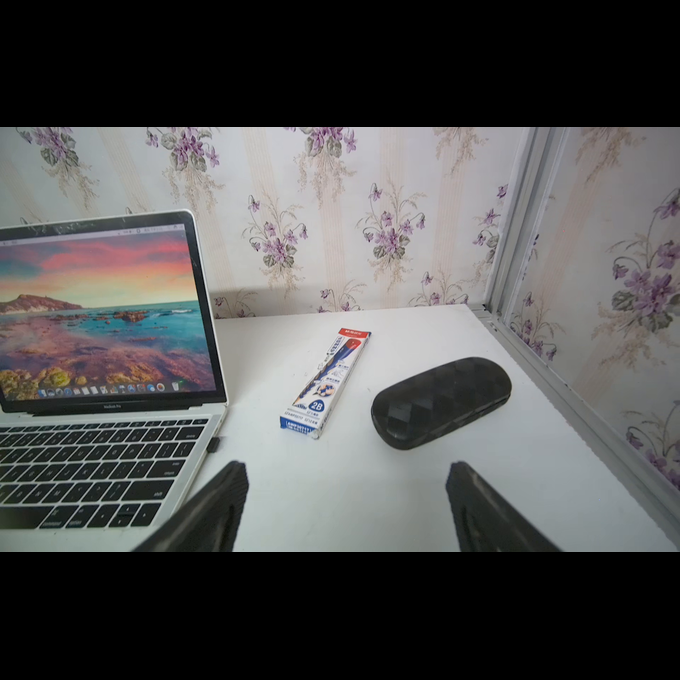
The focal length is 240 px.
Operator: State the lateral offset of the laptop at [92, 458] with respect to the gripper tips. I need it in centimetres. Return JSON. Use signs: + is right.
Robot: {"right_cm": -25.7}
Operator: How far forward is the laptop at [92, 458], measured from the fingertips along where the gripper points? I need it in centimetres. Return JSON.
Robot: {"result_cm": 10.2}
